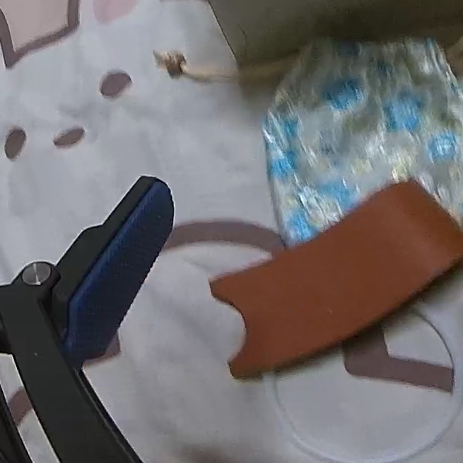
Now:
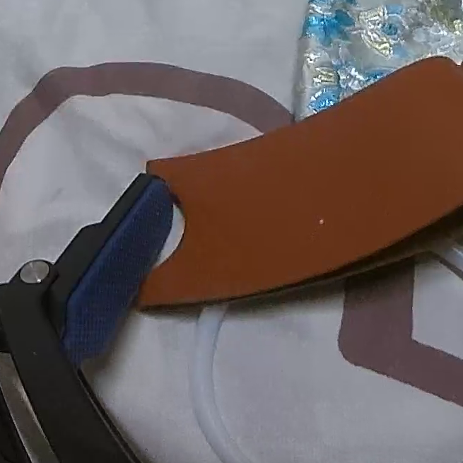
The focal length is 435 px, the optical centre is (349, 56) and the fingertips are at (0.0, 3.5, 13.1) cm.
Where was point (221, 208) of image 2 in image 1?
[262, 308]
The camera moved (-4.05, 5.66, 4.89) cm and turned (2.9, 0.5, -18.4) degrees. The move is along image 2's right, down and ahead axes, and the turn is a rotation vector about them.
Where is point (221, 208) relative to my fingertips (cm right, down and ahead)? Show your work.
Match in image 1: (262, 308)
Lens distortion: too large to triangulate
Depth by eye ≈ 9.8 cm
Right of the camera ≈ -3.1 cm
Down from the camera ≈ 3.7 cm
Offset = (right, down, depth) − fingertips = (-3.1, 3.7, 9.8) − (0.0, 3.5, 13.1) = (-3.1, 0.2, -3.3) cm
If I closed now, would that point be between the fingertips? maybe
